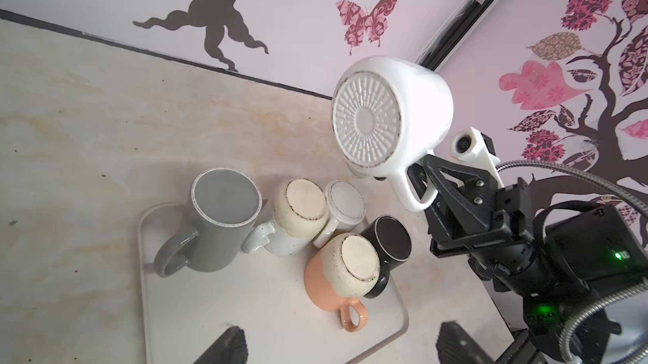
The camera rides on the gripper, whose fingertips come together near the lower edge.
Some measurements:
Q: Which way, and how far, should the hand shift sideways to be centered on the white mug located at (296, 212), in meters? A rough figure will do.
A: 0.06 meters left.
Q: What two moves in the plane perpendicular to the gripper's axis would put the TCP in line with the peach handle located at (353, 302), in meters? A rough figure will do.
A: Shift 0.02 meters right and 0.22 meters down.
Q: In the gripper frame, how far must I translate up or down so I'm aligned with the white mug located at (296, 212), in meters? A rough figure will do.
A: Move the gripper 0.09 meters down.
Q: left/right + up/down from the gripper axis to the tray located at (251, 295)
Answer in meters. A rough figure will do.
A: Move the gripper 0.12 meters left and 0.19 meters down.
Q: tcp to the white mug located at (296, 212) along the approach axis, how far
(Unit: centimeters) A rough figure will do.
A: Close to 25 centimeters.
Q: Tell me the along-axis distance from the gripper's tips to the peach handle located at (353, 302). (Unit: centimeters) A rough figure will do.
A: The peach handle located at (353, 302): 21 centimeters.
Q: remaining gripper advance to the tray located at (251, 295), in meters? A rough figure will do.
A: 0.20 meters in the pointing direction.
